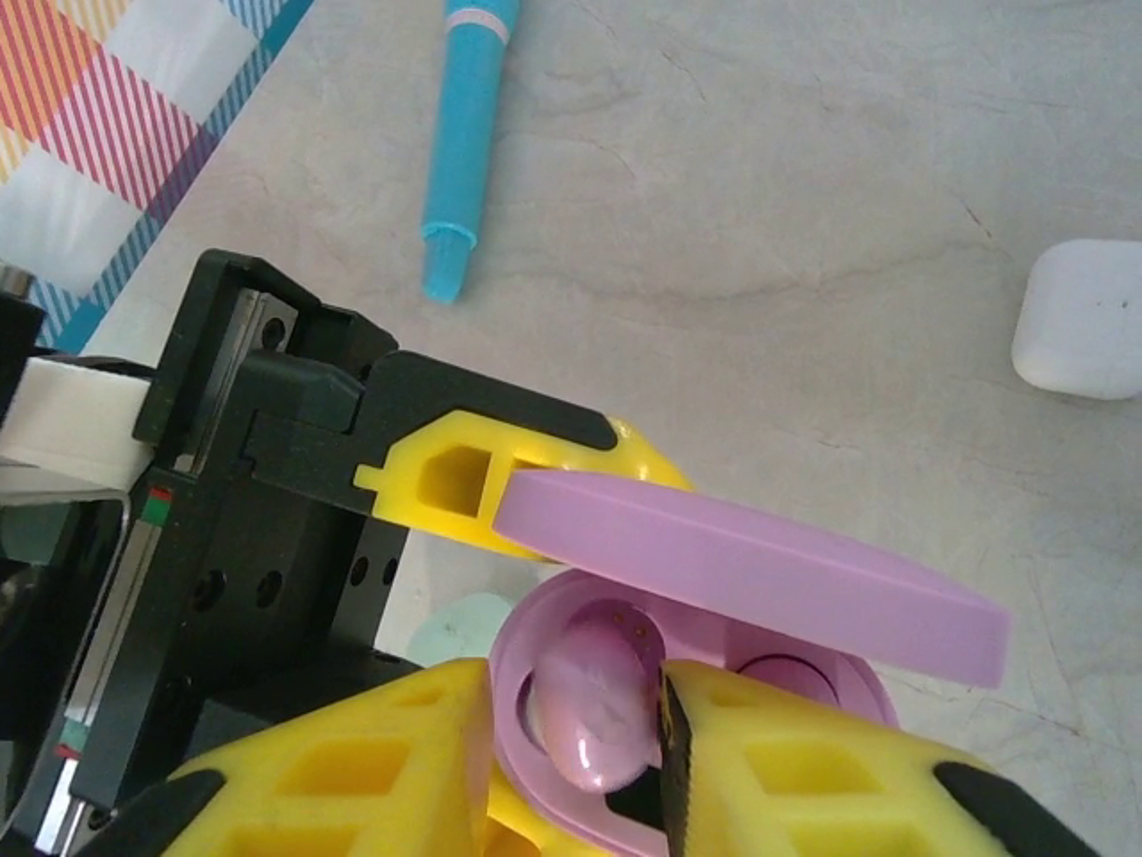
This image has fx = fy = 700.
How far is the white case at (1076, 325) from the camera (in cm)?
26.5
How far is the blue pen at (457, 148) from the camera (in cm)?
39.2
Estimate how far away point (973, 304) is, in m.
0.284
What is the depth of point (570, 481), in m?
0.081
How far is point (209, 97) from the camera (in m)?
0.582
